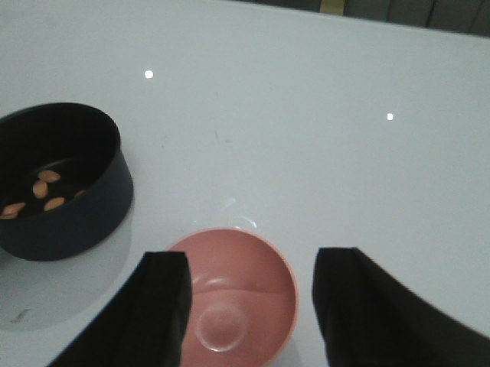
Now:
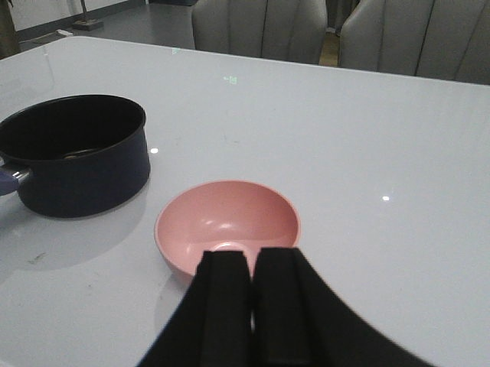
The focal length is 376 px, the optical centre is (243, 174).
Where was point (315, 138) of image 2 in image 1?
[316, 132]
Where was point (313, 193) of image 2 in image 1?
[313, 215]
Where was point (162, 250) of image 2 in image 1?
hidden
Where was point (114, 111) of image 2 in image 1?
[85, 123]
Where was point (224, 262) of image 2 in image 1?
on the gripper
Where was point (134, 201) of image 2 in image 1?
[118, 233]
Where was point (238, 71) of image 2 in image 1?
[228, 28]
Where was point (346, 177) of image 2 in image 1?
[350, 190]
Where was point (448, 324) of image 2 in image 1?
out of view
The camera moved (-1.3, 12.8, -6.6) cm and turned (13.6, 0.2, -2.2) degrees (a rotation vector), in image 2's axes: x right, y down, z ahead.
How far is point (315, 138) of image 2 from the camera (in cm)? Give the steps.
Same point in image 1: (316, 132)
Lens distortion: small
With the camera's turn undone = (316, 132) rotated by (-13.6, -0.2, 2.2) degrees = (315, 224)
Parallax in y = 224 - 138 = 86 px
Pixels from centre = 224 - 174 = 50 px
Depth = (focal length * move down - pixels from centre * move ahead) / parallax = (376 * 12.8 - 50 * (-6.6)) / 86 = (4812.8 - (-330)) / 86 = 5142.8 / 86 = 59.8 cm
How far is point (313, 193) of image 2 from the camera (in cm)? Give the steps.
Same point in image 1: (313, 215)
Lens distortion: small
With the camera's turn undone = (313, 215) rotated by (-13.6, -0.2, 2.2) degrees = (312, 312)
Parallax in y = 312 - 193 = 119 px
Pixels from centre = 312 - 174 = 138 px
Depth = (focal length * move down - pixels from centre * move ahead) / parallax = (376 * 12.8 - 138 * (-6.6)) / 119 = (4812.8 - (-910.8)) / 119 = 5723.6 / 119 = 48.1 cm
